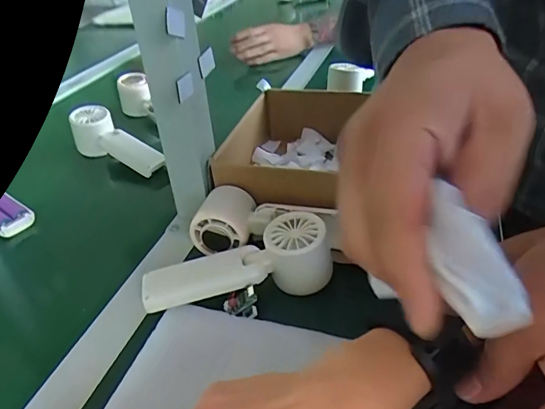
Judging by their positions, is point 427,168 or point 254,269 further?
point 254,269

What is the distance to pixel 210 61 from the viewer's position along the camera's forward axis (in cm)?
44.2

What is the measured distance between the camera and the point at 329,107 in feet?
1.93

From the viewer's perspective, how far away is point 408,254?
181 mm

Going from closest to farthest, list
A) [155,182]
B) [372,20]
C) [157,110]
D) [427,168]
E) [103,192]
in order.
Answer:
1. [427,168]
2. [372,20]
3. [157,110]
4. [155,182]
5. [103,192]

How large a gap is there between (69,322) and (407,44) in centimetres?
98.5

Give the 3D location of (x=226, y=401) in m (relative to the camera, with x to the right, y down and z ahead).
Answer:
(-0.024, 0.102, 0.230)

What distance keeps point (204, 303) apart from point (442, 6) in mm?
279

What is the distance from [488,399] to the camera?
0.816ft

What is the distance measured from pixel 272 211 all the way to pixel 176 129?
0.408ft

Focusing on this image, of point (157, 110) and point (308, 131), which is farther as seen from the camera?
point (308, 131)

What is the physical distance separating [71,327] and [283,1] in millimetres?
1150

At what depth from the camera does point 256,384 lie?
24.0 centimetres

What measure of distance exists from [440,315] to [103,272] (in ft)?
3.06

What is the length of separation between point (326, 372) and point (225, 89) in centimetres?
84.8

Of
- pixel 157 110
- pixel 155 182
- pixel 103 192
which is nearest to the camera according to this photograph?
pixel 157 110

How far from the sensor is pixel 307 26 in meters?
0.97

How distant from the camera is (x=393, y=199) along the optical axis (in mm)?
182

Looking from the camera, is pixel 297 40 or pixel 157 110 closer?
pixel 157 110

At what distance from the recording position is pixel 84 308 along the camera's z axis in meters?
0.99

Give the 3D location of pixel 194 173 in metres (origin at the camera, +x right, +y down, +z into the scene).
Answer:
(-0.082, -0.032, 0.462)

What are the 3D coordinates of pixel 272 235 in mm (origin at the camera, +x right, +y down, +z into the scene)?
(0, 27, 383)

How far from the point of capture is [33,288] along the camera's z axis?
0.92 metres
